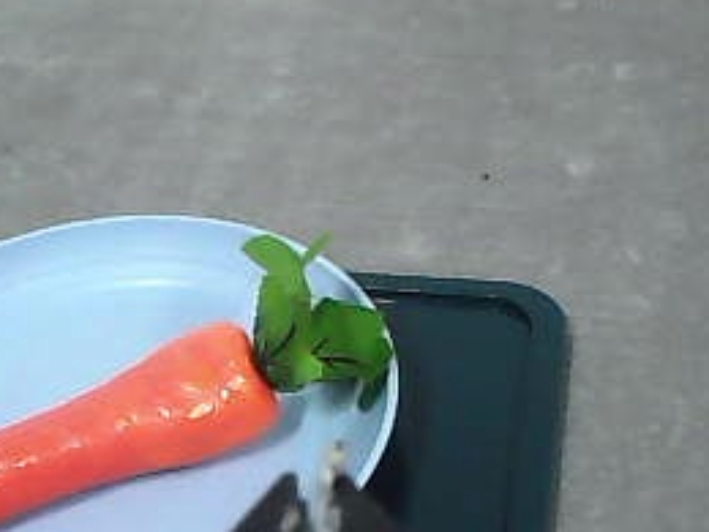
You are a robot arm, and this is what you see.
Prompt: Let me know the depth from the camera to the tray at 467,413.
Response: 0.420m

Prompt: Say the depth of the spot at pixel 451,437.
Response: 0.411m

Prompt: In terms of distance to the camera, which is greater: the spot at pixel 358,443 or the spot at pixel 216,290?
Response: the spot at pixel 216,290

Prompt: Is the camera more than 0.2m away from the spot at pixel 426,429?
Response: yes

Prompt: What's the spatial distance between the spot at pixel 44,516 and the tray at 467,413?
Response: 0.144m

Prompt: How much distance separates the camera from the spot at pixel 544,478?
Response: 0.392m

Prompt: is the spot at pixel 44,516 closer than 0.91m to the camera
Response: yes

